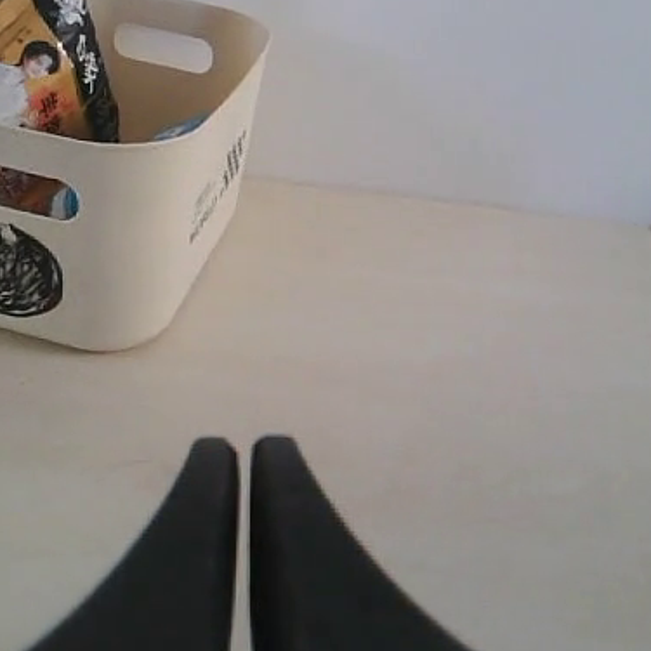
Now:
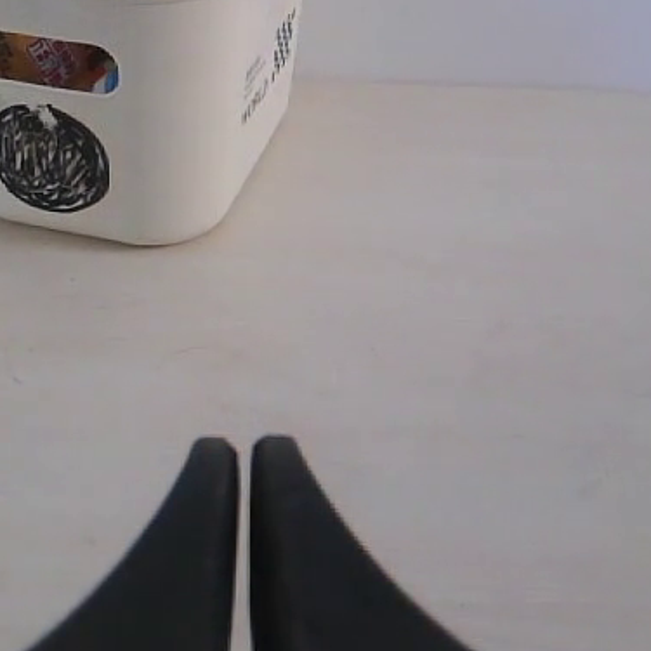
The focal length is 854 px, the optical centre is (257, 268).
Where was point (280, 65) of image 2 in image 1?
[229, 180]
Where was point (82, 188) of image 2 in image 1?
[36, 297]
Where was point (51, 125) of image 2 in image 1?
[11, 241]
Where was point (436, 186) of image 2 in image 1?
[366, 300]
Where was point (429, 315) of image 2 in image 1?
[349, 435]
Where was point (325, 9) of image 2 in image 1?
[276, 118]
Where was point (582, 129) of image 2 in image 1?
[502, 248]
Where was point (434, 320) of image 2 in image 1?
[353, 441]
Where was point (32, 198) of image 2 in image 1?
out of view
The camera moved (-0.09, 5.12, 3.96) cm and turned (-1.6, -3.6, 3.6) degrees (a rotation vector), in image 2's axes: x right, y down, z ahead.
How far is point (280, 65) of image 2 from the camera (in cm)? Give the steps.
In image 1: (229, 180)
Lens distortion: small
Corrected for the turn = (229, 180) rotated by (1.6, 3.6, -3.6) degrees = (276, 156)
Parallax in y = 156 - 65 = 91 px
Pixels from centre = 156 - 268 = -112 px
Depth = (focal length × move down - pixels from centre × move ahead) / parallax = (854 × 5.12 - (-112) × 3.96) / 91 = (4372.48 - (-443.52)) / 91 = 4816 / 91 = 52.9 cm
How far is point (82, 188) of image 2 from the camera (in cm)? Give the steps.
In image 1: (36, 297)
Lens distortion: small
Corrected for the turn = (36, 297) rotated by (1.6, 3.6, -3.6) degrees = (94, 285)
Parallax in y = 285 - 188 = 97 px
Pixels from centre = 285 - 268 = 17 px
Depth = (focal length × move down - pixels from centre × move ahead) / parallax = (854 × 5.12 - 17 × 3.96) / 97 = (4372.48 - 67.32) / 97 = 4305.16 / 97 = 44.4 cm
